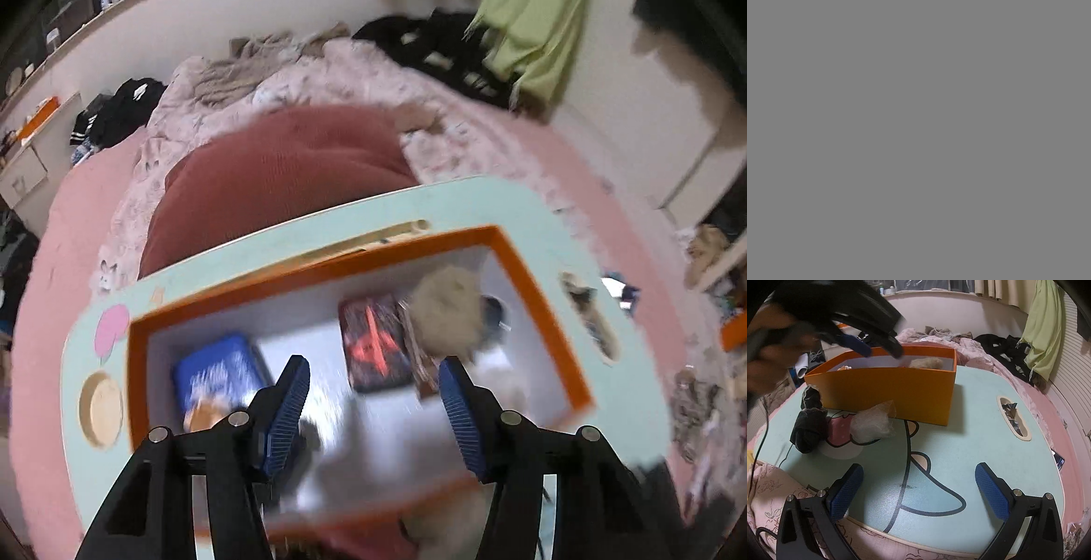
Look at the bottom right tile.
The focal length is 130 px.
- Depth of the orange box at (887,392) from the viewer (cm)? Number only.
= 13.8
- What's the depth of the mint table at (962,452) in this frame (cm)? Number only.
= 12.9
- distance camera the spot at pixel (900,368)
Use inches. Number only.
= 4.5
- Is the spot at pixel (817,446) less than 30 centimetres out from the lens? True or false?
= true
